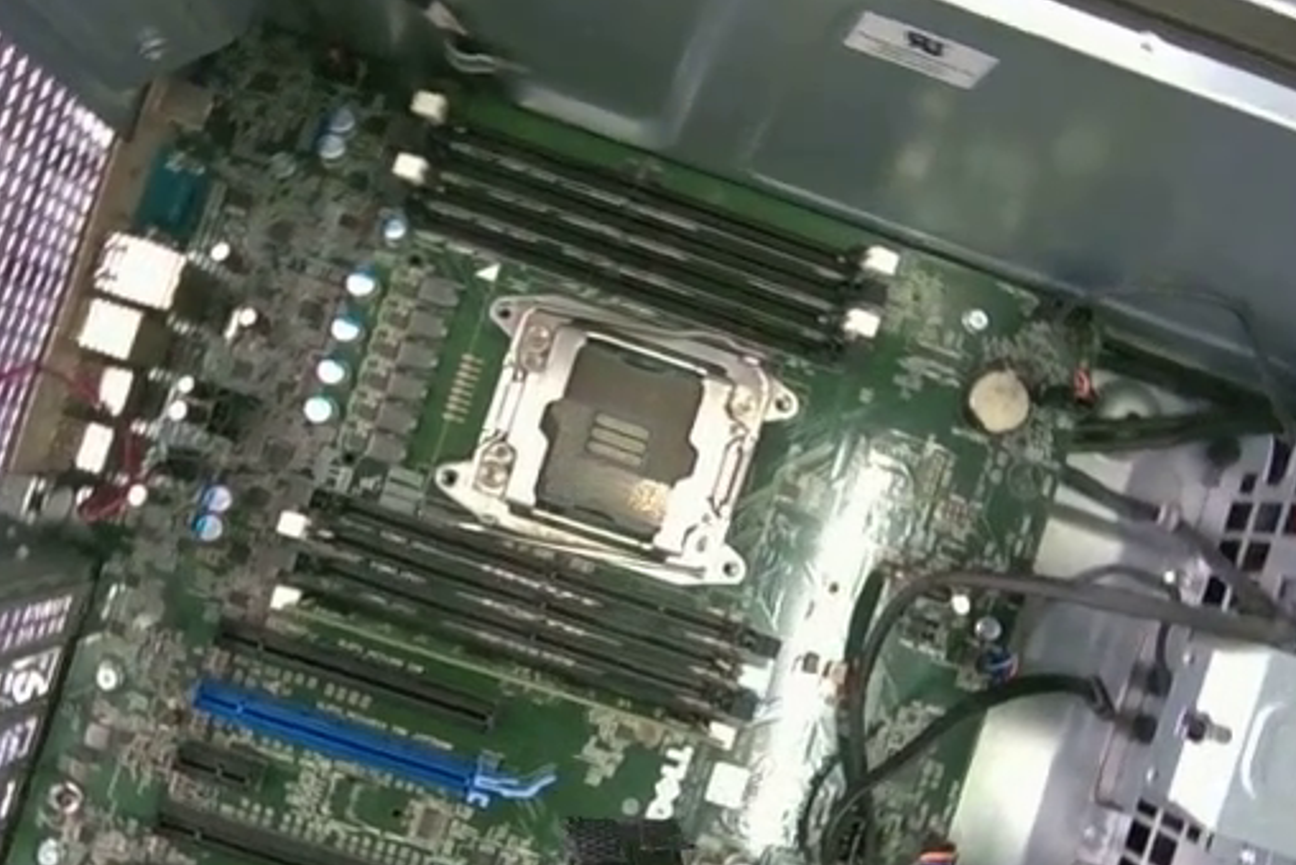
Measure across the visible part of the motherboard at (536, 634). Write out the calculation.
Actual size ≈ 25.4 cm
Edges: (52, 500), (829, 715)
Apparent size = √((829 - 52)² + (715 - 500)²) = 806 px
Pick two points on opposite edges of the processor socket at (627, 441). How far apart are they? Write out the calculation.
Actual size ≈ 8.4 cm
Edges: (493, 399), (743, 478)
Apparent size = √((743 - 493)² + (478 - 399)²) = 262 px
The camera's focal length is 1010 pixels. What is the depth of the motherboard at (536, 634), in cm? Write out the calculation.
Depth = focal length · actual size / apparent size = 1010 · 25.4 / 806 = 31.8 cm
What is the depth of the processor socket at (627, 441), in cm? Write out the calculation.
Depth = focal length · actual size / apparent size = 1010 · 8.4 / 262 = 32.4 cm
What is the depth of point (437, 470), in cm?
32.3
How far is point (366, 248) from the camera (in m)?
0.323
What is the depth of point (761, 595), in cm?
32.7
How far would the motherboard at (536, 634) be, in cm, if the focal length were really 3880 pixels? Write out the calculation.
Depth = focal length · actual size / apparent size = 3880 · 25.4 / 806 = 122.3 cm
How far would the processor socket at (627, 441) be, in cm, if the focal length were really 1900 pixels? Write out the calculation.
Depth = focal length · actual size / apparent size = 1900 · 8.4 / 262 = 60.9 cm
